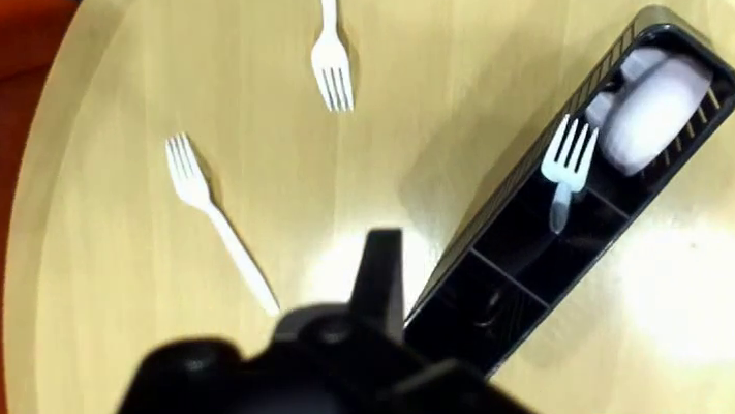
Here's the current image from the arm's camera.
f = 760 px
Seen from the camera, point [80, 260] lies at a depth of 671 millimeters.
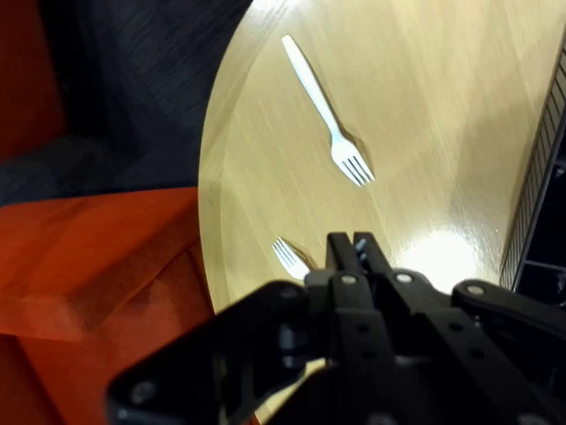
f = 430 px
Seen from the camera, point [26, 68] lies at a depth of 1111 millimeters.
